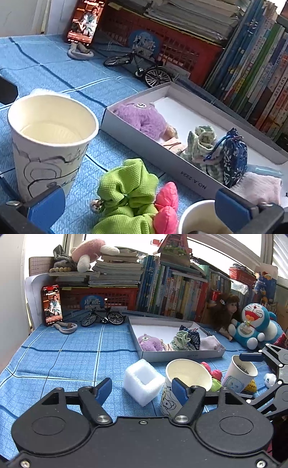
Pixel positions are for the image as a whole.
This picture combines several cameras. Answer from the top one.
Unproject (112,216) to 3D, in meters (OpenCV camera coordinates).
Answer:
(-0.027, 0.085, 0.204)

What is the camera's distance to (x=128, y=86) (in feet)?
1.625

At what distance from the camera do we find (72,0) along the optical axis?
617 millimetres

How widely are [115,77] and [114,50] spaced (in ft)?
0.546

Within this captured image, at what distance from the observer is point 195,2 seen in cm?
52.9

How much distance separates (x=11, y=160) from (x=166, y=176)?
0.619 feet

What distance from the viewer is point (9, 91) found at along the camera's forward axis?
0.184 metres

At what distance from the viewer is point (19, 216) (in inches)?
2.95

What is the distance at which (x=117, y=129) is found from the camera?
1.104 feet

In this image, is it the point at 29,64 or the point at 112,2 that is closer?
the point at 29,64

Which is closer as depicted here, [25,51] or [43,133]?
[43,133]

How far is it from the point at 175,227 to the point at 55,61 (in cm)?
43.1

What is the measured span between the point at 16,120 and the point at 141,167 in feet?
0.396

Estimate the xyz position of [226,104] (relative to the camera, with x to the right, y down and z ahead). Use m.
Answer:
(0.199, -0.032, 0.585)

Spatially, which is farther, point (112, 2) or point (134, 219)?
point (112, 2)

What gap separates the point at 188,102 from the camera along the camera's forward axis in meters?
0.512

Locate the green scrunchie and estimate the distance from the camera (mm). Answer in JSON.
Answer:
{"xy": [127, 203], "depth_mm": 228}

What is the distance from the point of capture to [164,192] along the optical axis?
0.752ft
